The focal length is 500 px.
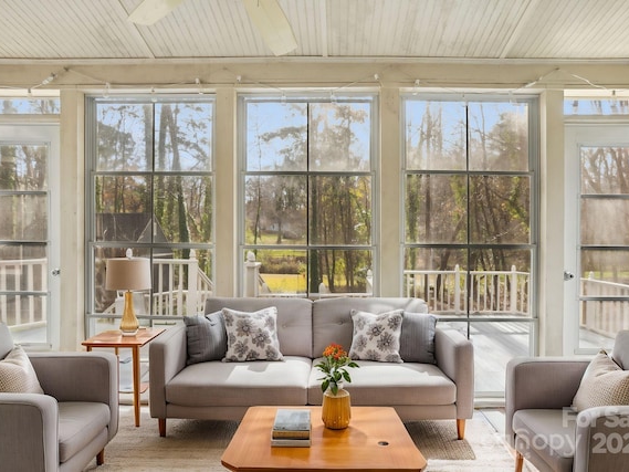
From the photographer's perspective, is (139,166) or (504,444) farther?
(139,166)

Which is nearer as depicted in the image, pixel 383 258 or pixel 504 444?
pixel 504 444

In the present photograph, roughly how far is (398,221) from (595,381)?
6.39ft

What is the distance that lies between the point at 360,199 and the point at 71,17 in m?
2.55

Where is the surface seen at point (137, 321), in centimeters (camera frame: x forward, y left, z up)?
(381, 135, -65)

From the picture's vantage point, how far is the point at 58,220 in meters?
4.20

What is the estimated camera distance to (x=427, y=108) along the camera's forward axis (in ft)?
13.5

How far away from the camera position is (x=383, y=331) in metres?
3.48

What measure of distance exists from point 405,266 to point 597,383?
1.91 m

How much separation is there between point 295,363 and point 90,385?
131 centimetres

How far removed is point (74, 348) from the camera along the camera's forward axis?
4096mm

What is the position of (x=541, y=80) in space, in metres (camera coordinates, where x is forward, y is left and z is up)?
(3.98, -1.83, 1.26)

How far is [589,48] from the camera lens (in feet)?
12.5

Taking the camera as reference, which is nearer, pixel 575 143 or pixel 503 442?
pixel 503 442

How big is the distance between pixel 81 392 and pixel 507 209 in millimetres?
3365

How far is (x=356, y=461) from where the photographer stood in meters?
2.09

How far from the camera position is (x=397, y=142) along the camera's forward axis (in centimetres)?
402

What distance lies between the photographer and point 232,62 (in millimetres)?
4039

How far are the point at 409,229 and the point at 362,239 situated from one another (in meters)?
0.40

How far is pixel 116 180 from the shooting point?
4.18 meters

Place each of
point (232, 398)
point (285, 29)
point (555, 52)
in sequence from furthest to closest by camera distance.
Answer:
point (555, 52)
point (232, 398)
point (285, 29)

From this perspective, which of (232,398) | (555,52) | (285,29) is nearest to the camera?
(285,29)

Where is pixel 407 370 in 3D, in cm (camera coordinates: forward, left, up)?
(325, -61, -89)
